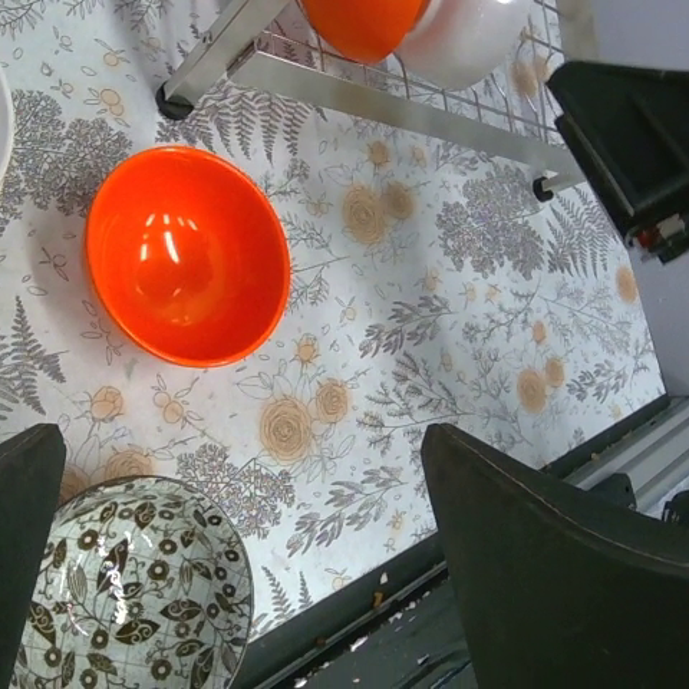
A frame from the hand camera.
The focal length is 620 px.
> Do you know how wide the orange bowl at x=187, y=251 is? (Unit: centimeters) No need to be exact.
11 centimeters
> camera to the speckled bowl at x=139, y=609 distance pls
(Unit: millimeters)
310 millimeters
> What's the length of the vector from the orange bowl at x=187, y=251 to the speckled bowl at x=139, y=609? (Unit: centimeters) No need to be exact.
19 centimeters
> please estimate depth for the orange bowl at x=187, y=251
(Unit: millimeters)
339 millimeters
